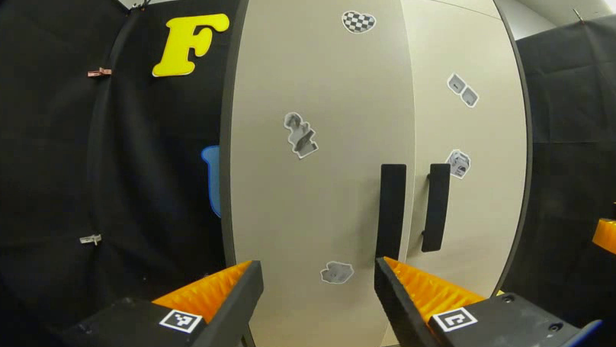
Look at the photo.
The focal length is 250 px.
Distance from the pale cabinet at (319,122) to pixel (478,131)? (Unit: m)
0.264m

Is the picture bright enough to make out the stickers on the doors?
Yes, it's bright enough

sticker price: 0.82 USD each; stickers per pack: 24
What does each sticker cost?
Each sticker costs 0.82 USD.

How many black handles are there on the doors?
Two handles

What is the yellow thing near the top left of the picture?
A letter F

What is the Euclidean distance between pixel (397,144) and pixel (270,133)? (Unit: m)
0.170m

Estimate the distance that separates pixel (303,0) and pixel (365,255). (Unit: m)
0.452m

